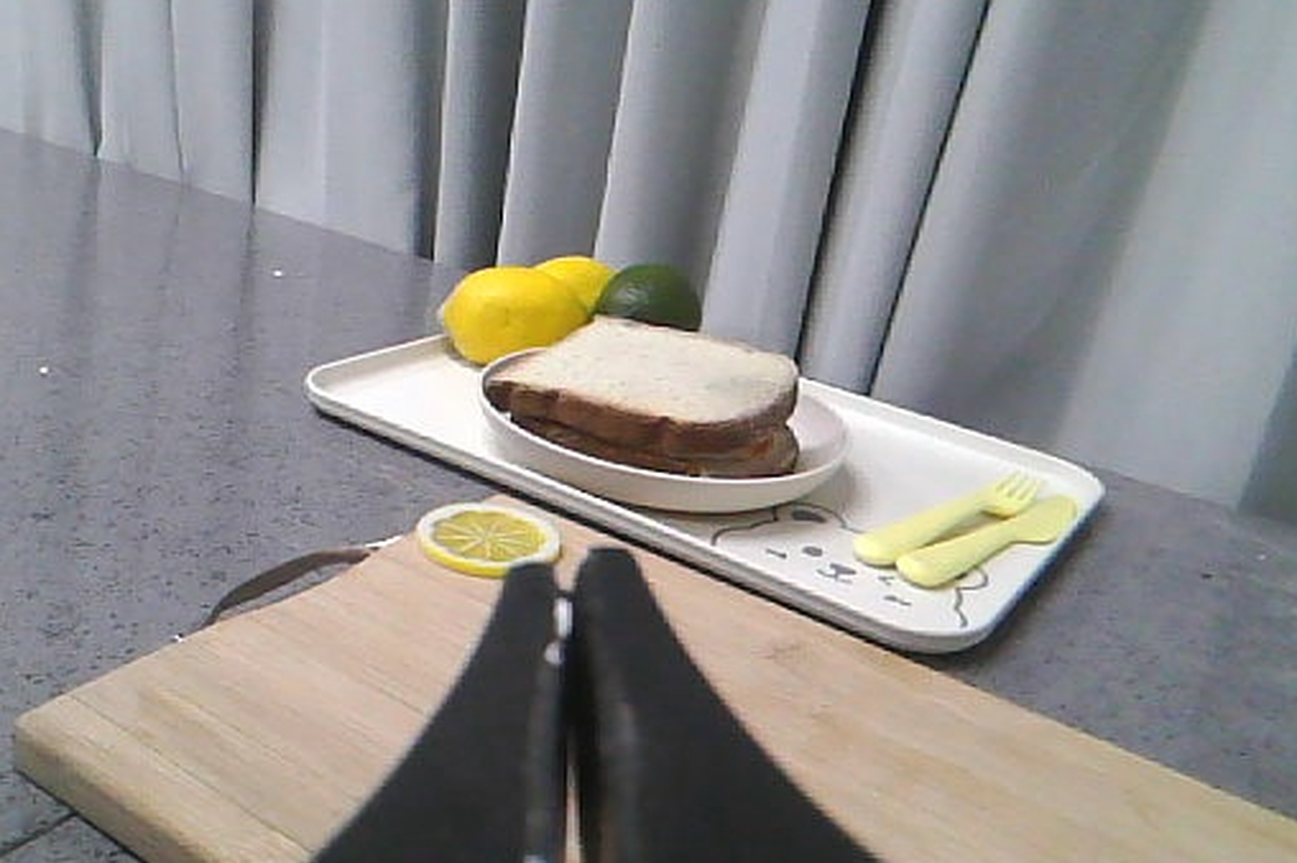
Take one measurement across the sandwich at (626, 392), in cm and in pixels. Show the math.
Real size ~ 15.0 cm
Edges: (495, 369), (787, 422)
Apparent size = sqrt((787 - 495)**2 + (422 - 369)**2) = 297 px
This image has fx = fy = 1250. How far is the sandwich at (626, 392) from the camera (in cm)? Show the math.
Distance = focal length * real size / apparent size = 1250 * 15.0 / 297 = 63.1 cm
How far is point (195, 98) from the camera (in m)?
1.151
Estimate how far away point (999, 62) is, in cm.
74.7
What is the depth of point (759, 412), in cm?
59.2
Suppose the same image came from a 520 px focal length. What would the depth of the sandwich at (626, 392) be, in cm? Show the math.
Distance = focal length * real size / apparent size = 520 * 15.0 / 297 = 26.3 cm
